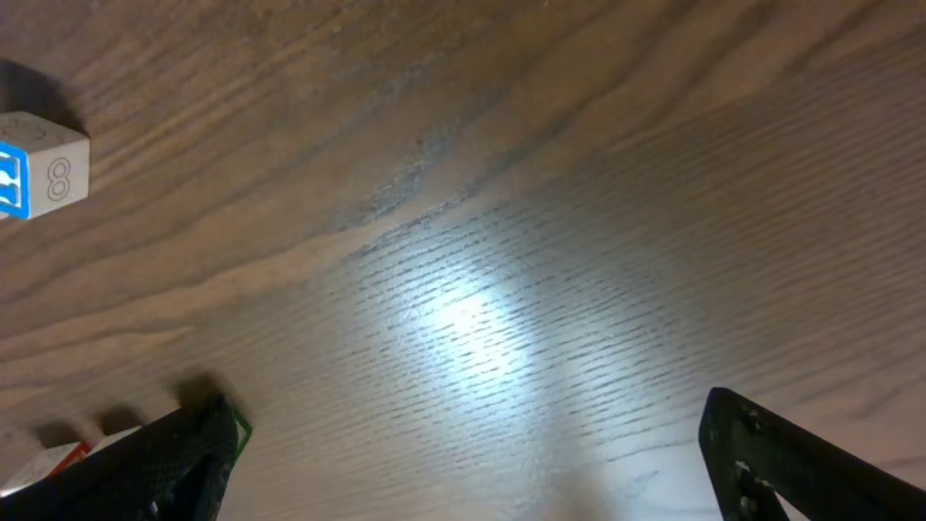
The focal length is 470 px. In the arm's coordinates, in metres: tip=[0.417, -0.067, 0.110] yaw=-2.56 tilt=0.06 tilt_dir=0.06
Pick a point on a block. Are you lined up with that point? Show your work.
Block: pixel (44, 149)
Spot straight below the gripper: (474, 231)
Offset right in the picture ≈ -0.167 m
Offset up in the picture ≈ 0.037 m
Picture right, in the arm's axes = (cos(yaw), sin(yaw)) = (cos(-2.56), sin(-2.56)) = (-0.836, -0.549)
Picture up, in the arm's axes = (-sin(yaw), cos(yaw)) = (0.549, -0.836)
Move = offset right × picture right + offset up × picture up = -0.167 × (-0.836, -0.549) + 0.037 × (0.549, -0.836) = (0.160, 0.061) m
Target = tip + move = (0.417, -0.067) + (0.160, 0.061) = (0.577, -0.006) m
Distance to move = √(0.160² + 0.061²) = 0.171 m
Lined up (within 0.02 m)? 0.171 ≥ 0.02, so no
